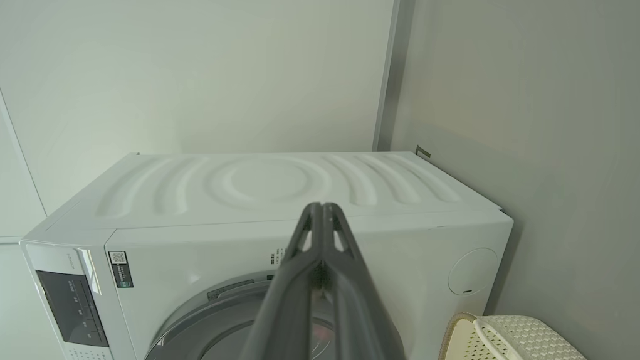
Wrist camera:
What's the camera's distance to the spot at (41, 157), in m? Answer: 0.738m
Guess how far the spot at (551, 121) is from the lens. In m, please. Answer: 0.497m
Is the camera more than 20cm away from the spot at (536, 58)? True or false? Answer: True
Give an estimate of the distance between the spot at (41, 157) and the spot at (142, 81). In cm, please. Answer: 32.1cm
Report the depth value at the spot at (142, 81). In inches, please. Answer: 29.9in
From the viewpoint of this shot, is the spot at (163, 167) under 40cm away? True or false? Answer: False
